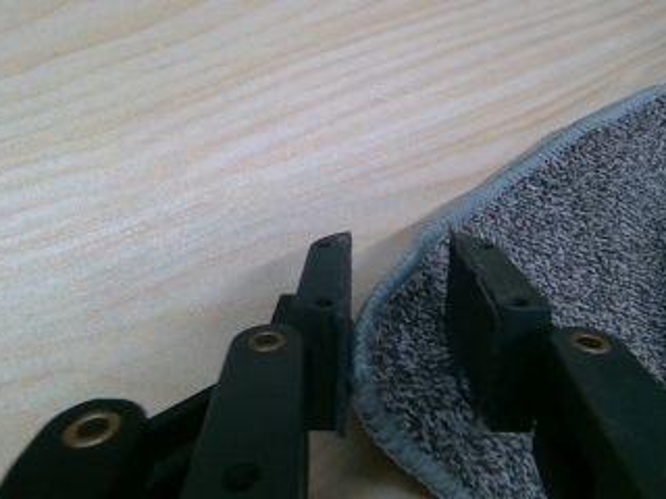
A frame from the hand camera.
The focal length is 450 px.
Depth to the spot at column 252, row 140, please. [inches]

approx. 5.3in

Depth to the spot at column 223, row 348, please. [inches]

approx. 4.4in

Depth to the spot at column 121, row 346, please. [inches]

approx. 4.2in

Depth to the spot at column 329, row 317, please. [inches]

approx. 2.9in

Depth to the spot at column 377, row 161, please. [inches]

approx. 5.5in

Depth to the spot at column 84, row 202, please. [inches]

approx. 4.7in

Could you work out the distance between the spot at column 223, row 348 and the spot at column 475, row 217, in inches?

approx. 2.9in

